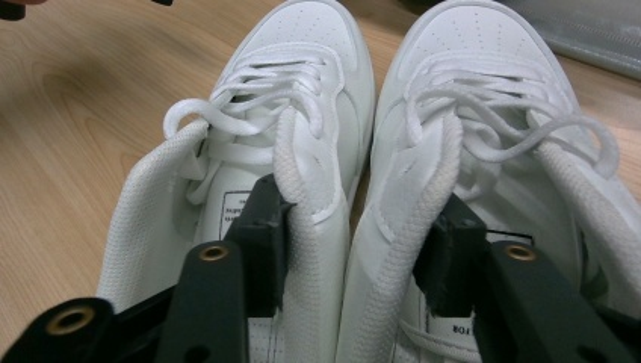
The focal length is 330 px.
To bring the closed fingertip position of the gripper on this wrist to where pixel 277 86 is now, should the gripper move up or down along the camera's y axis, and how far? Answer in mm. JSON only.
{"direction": "up", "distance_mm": 50}

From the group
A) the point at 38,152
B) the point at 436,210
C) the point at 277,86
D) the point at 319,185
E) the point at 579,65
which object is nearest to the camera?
the point at 436,210

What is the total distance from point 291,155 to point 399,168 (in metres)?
0.032

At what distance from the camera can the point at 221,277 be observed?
6.0cm

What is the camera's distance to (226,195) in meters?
0.144

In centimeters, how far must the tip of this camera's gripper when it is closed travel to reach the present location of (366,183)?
8.8

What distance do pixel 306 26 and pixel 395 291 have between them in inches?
6.35

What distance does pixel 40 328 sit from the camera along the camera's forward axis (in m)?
0.052

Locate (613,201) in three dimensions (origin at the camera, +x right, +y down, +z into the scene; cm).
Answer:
(7.4, 0.5, 8.2)

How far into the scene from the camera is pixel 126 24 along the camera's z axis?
326 mm

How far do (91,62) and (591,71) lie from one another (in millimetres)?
406

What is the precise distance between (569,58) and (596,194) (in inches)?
7.88

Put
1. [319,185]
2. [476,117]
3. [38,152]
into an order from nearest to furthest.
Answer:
[319,185] → [476,117] → [38,152]

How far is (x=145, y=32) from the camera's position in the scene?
316 millimetres

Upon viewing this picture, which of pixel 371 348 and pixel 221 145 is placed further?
pixel 221 145

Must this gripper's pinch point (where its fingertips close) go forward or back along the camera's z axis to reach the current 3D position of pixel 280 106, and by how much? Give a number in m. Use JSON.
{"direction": "forward", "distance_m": 0.033}

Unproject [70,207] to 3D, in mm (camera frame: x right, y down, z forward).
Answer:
(-171, 18, 223)

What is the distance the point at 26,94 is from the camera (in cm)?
29.2

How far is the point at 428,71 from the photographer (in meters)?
0.148

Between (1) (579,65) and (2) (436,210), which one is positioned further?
(1) (579,65)

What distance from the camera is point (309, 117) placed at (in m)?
0.127

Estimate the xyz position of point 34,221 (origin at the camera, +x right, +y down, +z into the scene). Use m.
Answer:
(-0.194, 0.028, 0.222)

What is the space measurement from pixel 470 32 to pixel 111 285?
19.1 centimetres

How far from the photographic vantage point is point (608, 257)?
79mm

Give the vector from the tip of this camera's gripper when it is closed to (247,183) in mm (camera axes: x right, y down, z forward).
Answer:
(-41, -5, 32)

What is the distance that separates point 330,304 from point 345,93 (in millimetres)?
107

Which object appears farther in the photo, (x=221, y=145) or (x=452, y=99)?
(x=221, y=145)
